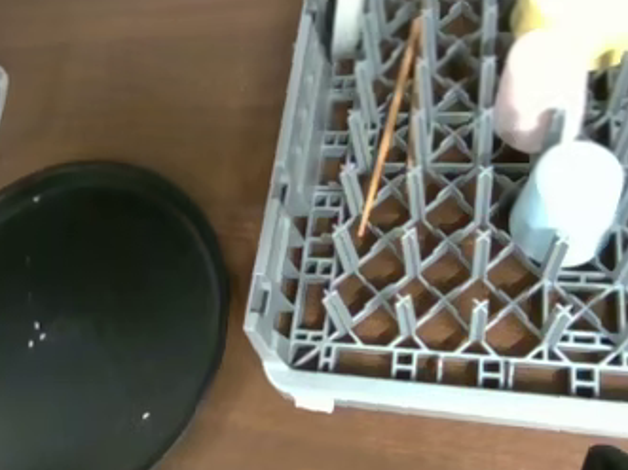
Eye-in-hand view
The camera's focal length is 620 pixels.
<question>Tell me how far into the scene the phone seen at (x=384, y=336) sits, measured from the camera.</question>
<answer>phone not found</answer>
<question>If I'm looking through this camera, how far away is the pink cup?</question>
<answer>48.2 centimeters</answer>
<question>How far off is the bare brown wood-grain table seen at (x=156, y=44) from whoever took this picture?</question>
<answer>73.9 centimeters</answer>
<question>Please report the distance between the lens and the grey plastic dishwasher rack seen at (x=534, y=391).</question>
<answer>47.8 centimeters</answer>
